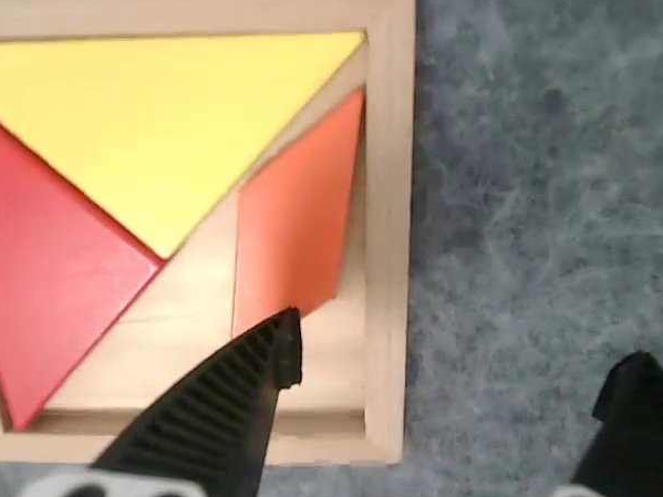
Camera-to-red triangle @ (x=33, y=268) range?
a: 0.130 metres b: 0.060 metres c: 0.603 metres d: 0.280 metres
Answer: a: 0.130 metres
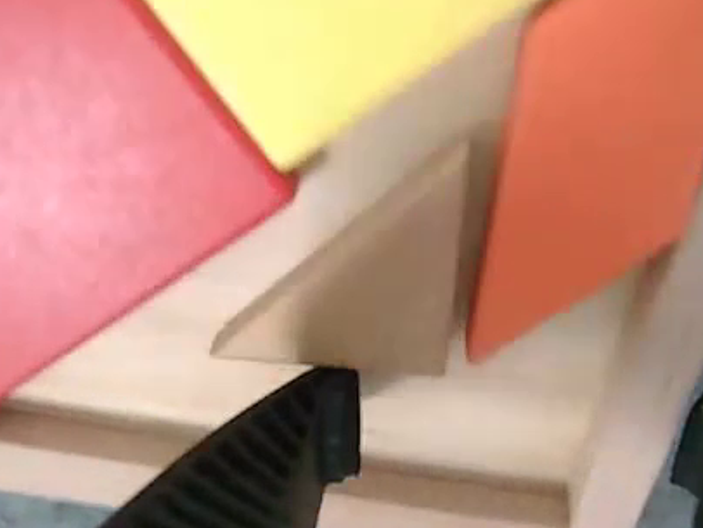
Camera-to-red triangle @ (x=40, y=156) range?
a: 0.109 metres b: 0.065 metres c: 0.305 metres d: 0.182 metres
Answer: a: 0.109 metres
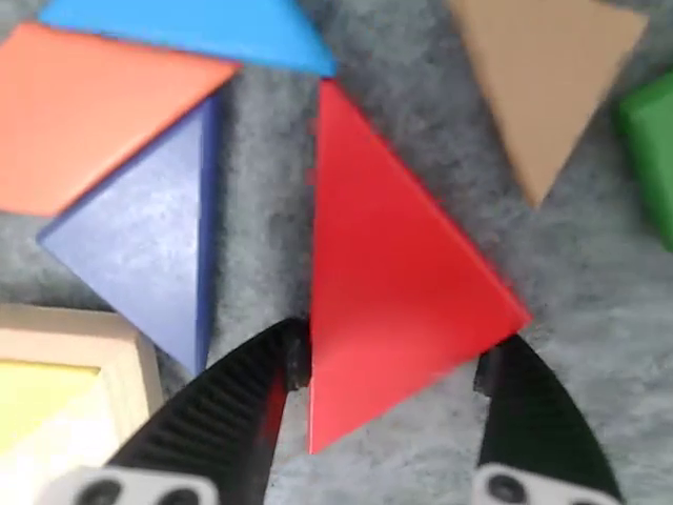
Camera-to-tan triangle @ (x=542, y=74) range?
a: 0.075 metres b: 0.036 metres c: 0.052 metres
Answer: a: 0.075 metres
